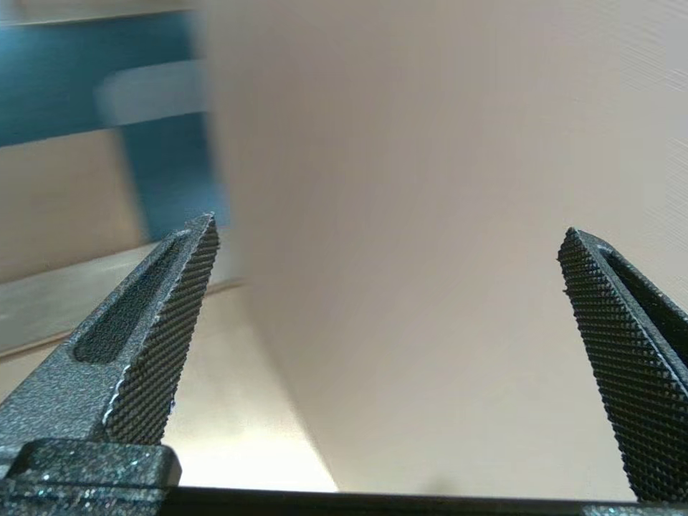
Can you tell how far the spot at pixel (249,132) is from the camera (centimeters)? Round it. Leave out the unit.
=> 64
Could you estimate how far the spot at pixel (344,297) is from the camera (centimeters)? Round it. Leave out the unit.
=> 50
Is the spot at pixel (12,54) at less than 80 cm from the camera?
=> No.
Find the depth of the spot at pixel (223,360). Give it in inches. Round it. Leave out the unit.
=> 43
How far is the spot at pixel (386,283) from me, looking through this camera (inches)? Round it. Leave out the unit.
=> 16
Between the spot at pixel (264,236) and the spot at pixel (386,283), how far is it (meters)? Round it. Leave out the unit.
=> 0.37
